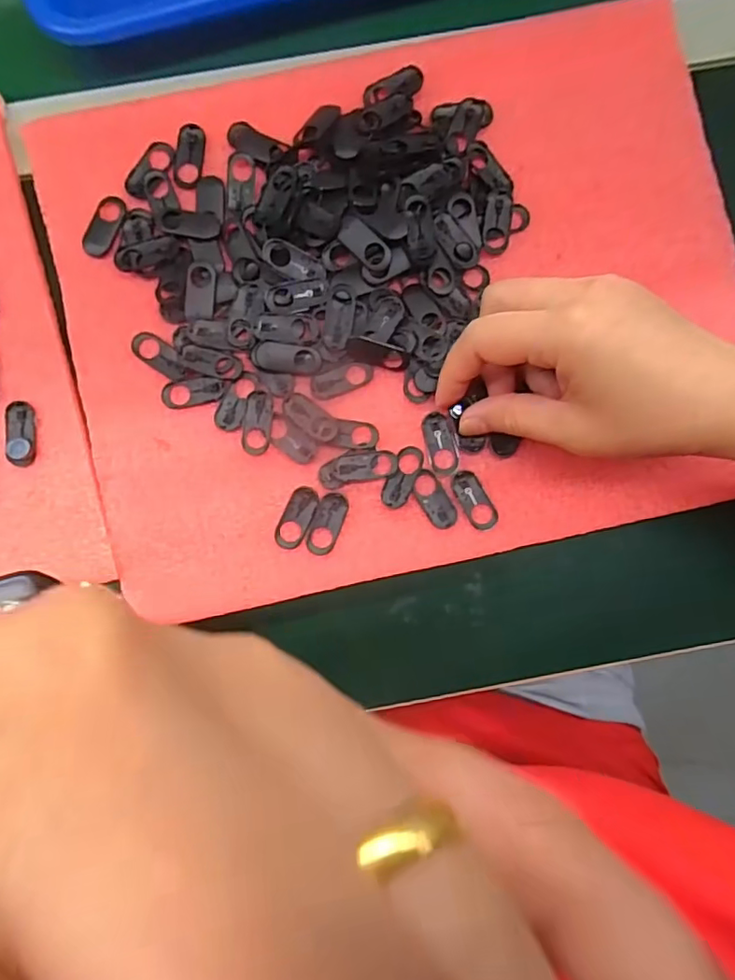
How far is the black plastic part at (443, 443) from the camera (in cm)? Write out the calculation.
Edge pixels: (434, 412), (448, 475)
Real span ≈ 3.2 cm
Span in the image = √((448 − 434)² + (475 − 412)²) = 65 px
Focal length ≈ 570 px
Distance from the camera = focal length × real span / span in the image = 570 × 3.2 / 65 = 28.1 cm
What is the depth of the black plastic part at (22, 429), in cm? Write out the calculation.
Edge pixels: (19, 401), (20, 466)
Real span ≈ 3.2 cm
Span in the image = √((20 − 19)² + (466 − 401)²) = 65 px
Distance from the camera = focal length × real span / span in the image = 570 × 3.2 / 65 = 28.1 cm
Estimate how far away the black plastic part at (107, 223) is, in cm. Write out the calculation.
Edge pixels: (118, 197), (90, 256)
Real span ≈ 3.3 cm
Span in the image = √((118 − 90)² + (256 − 197)²) = 65 px
Distance from the camera = focal length × real span / span in the image = 570 × 3.3 / 65 = 28.9 cm
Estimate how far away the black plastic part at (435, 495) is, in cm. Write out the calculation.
Edge pixels: (417, 473), (451, 527)
Real span ≈ 3.1 cm
Span in the image = √((451 − 417)² + (527 − 473)²) = 64 px
Distance from the camera = focal length × real span / span in the image = 570 × 3.1 / 64 = 27.6 cm
